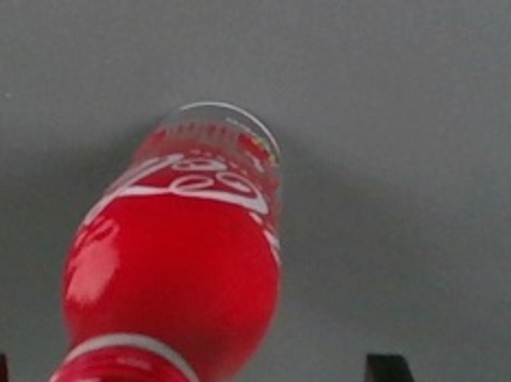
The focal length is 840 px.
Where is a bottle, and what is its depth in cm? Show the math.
Location: (171, 271)
Opposite edges: (64, 282), (242, 365)
Apparent size = √((242 − 64)² + (365 − 282)²) = 196 px
True size ≈ 4.3 cm
Distance from the camera = focal length × true size / apparent size = 840 × 4.3 / 196 = 18.4 cm
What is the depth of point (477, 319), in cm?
31.7
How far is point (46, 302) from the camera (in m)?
0.322
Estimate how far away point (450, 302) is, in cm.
31.6
